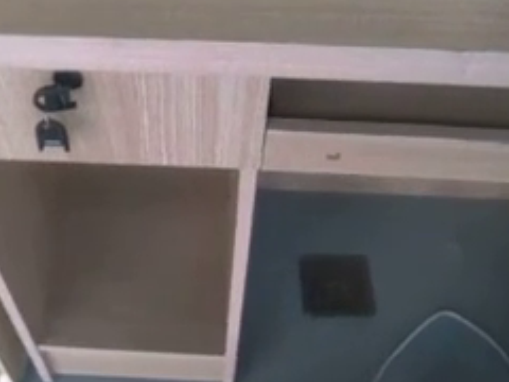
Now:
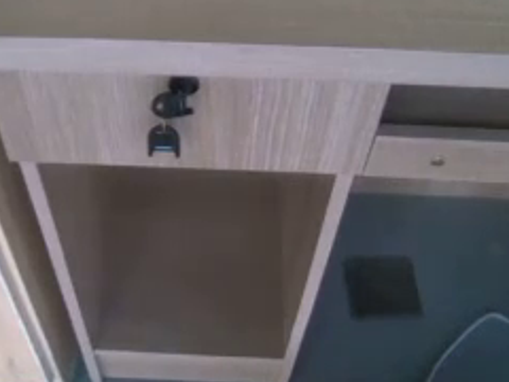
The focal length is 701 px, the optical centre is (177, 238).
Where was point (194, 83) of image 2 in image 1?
[77, 78]
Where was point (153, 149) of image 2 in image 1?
[43, 143]
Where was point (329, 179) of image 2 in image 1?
[234, 174]
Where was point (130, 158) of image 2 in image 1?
[29, 152]
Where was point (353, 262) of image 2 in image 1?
[307, 259]
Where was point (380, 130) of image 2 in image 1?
[269, 124]
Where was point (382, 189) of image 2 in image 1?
[338, 188]
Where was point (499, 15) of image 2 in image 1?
[373, 9]
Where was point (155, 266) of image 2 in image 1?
[102, 263]
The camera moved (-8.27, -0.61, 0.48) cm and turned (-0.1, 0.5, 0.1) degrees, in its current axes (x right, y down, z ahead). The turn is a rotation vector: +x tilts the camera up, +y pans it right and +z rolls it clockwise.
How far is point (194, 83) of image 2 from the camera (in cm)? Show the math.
Match in image 1: (77, 78)
Lens distortion: small
Without the rotation = (77, 78) rotated by (0.1, -0.5, -0.1) degrees = (70, 77)
Disparity in x = 70 − 194 = -124 px
Pixels from centre = 70 − 177 = -107 px
Depth = (focal length × move right − pixels from centre × move ahead) ÷ disparity = (701 × (-8.27) − (-107) × 0.48) ÷ (-124) = (-5797.27 − (-51.36)) ÷ (-124) = -5745.91 ÷ (-124) = 46.3 cm
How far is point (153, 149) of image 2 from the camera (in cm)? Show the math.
Match in image 1: (43, 143)
Lens distortion: small
Without the rotation = (43, 143) rotated by (0.1, -0.5, -0.1) degrees = (36, 142)
Disparity in x = 36 − 153 = -117 px
Pixels from centre = 36 − 177 = -141 px
Depth = (focal length × move right − pixels from centre × move ahead) ÷ disparity = (701 × (-8.27) − (-141) × 0.48) ÷ (-117) = (-5797.27 − (-67.68)) ÷ (-117) = -5729.59 ÷ (-117) = 49.0 cm
